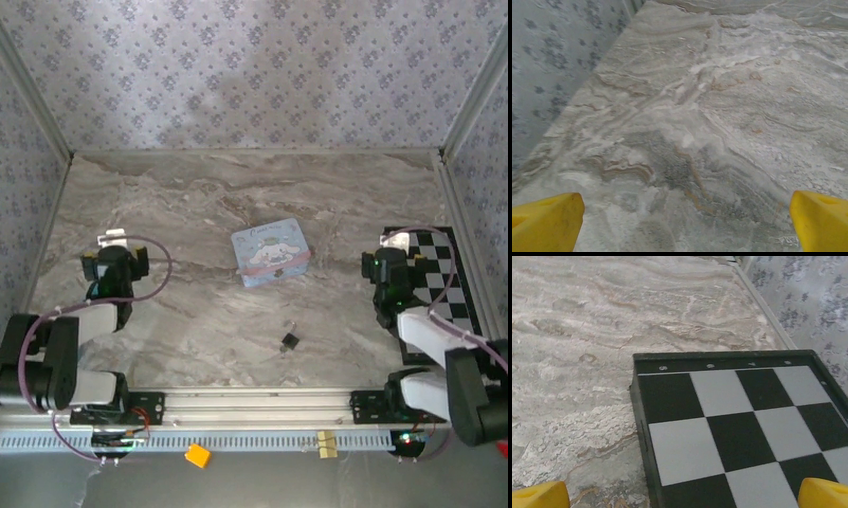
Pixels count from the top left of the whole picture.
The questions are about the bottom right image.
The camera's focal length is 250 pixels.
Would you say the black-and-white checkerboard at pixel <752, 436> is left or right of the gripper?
right
